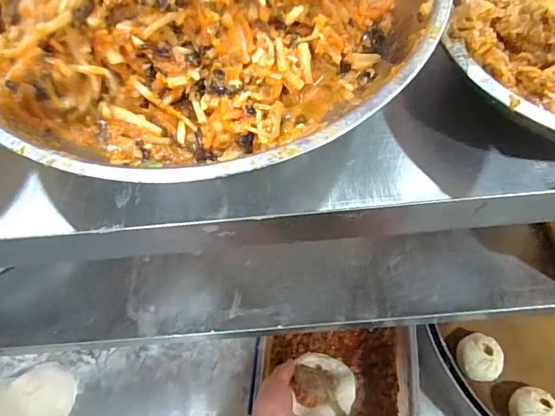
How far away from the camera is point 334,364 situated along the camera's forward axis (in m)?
0.580

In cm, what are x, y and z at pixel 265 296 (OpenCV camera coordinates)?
(-1.4, 9.0, 48.3)

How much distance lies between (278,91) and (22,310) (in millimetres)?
416

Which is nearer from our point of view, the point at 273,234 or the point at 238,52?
the point at 238,52

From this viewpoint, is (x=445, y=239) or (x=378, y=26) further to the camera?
(x=445, y=239)

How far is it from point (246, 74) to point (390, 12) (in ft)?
0.300

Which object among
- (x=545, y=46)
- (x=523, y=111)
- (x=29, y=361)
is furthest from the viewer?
(x=29, y=361)

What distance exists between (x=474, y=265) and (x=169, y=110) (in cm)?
38.3

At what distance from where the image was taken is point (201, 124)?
0.779 feet

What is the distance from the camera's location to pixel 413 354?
2.029 ft

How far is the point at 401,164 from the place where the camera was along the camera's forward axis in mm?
232

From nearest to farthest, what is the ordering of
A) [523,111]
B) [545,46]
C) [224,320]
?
[523,111], [545,46], [224,320]

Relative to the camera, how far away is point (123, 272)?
490mm

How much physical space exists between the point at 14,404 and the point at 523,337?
29.45 inches

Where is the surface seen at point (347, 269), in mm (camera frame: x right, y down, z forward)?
(73, 62, 486)

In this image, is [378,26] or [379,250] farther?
[379,250]

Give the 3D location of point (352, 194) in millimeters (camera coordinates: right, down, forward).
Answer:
(38, -8, 227)

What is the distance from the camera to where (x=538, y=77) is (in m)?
0.224

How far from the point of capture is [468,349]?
62.9cm

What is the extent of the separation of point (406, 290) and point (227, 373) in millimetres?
368

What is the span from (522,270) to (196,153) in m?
0.395

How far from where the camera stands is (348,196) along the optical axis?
0.227 m

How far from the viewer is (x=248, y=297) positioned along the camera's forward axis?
484 mm
